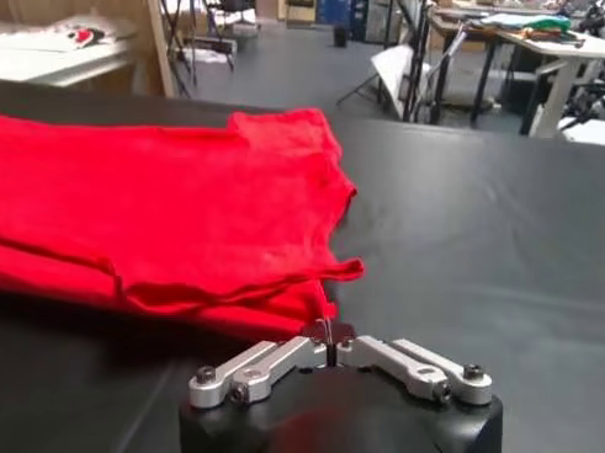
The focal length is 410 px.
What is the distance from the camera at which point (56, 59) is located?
37.06 inches

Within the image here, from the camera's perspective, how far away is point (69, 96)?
2.217ft

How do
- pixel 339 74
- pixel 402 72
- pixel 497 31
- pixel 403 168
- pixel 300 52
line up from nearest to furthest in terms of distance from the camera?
pixel 403 168
pixel 497 31
pixel 402 72
pixel 339 74
pixel 300 52

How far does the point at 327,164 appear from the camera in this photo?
0.44 m

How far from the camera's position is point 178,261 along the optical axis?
0.29 m

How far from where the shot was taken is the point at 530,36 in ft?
4.71

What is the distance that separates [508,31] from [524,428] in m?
1.76

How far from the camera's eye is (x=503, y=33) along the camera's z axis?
5.139 ft

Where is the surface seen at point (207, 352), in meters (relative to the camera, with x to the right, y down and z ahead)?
(-0.061, 0.081, 0.259)

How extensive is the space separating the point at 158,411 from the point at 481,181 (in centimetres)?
41.3

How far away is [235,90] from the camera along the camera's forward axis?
366.7 centimetres

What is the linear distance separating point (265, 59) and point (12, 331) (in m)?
4.89

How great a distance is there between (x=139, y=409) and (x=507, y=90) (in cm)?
395.5

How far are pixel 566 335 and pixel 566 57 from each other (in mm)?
1339

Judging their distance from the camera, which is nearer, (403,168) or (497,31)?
(403,168)

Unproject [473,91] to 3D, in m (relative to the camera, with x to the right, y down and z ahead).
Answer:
(1.539, -1.211, 3.637)

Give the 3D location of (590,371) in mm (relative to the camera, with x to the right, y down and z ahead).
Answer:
(186, 93, 256)

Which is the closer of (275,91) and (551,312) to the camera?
(551,312)

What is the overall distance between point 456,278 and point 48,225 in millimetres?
335

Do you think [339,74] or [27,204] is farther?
[339,74]

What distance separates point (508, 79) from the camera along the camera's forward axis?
345.7 cm

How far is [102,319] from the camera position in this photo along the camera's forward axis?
28.0cm

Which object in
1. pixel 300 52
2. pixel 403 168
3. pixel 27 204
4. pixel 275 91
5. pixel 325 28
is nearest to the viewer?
pixel 27 204
